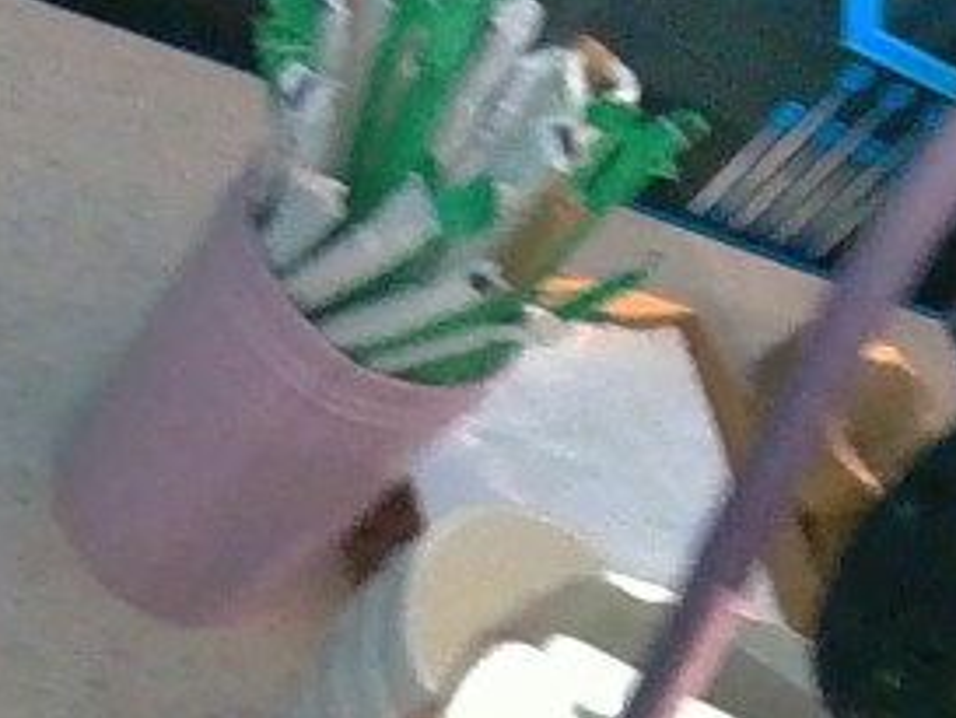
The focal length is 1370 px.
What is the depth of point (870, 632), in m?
0.134
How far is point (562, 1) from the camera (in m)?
0.722
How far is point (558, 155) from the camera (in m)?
0.365
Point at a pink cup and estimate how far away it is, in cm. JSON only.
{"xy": [243, 443], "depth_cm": 41.8}
